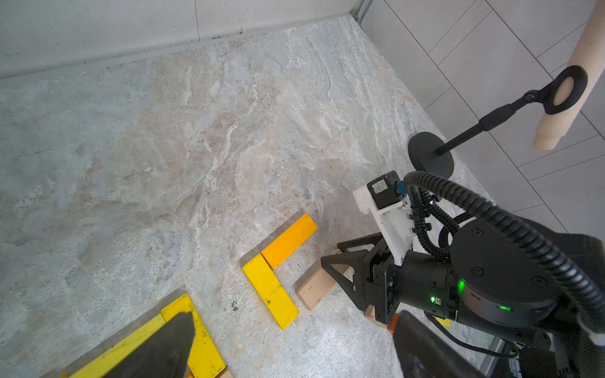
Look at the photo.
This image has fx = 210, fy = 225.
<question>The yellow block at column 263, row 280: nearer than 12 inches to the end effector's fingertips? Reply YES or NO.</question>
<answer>YES</answer>
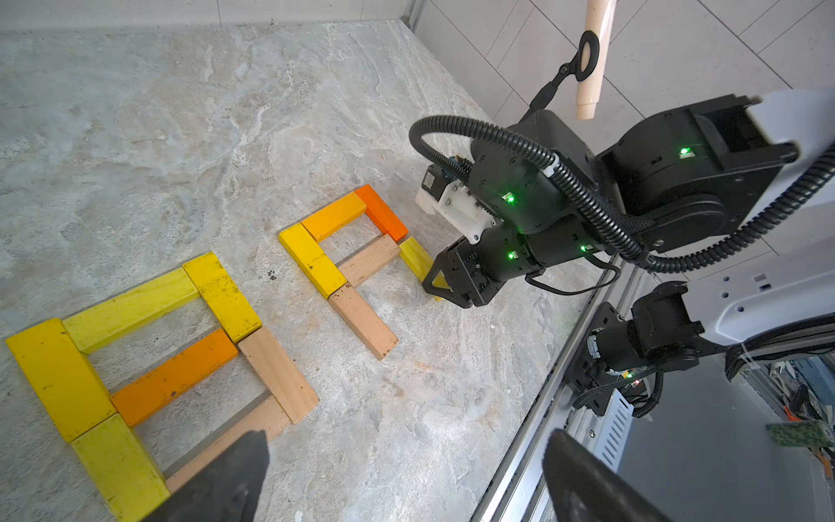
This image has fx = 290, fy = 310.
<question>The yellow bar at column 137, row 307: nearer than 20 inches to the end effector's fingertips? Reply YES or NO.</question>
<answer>YES</answer>
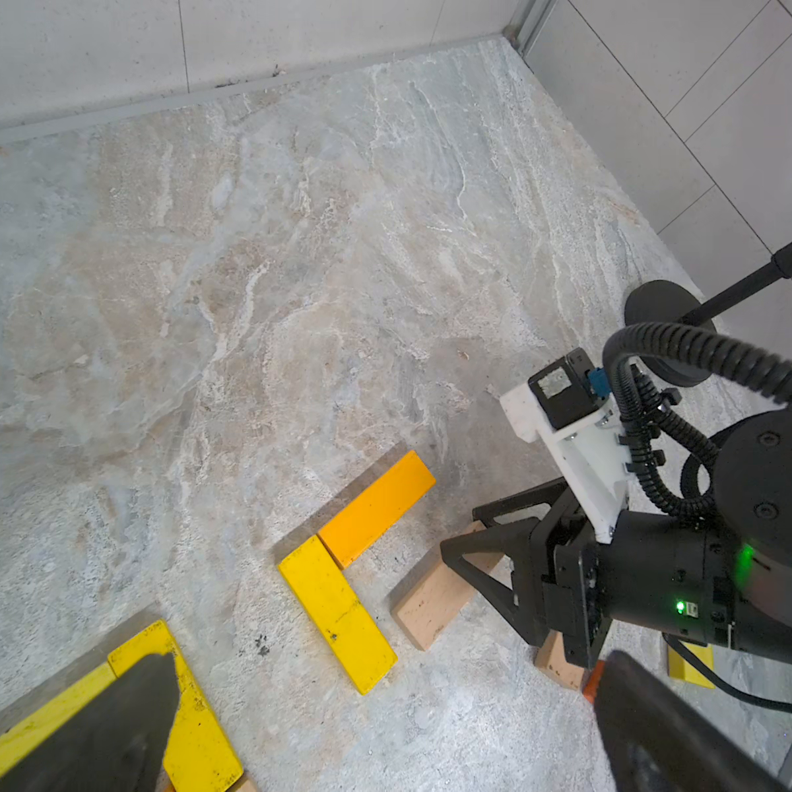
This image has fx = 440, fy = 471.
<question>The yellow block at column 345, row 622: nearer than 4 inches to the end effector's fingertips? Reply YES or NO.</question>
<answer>NO</answer>
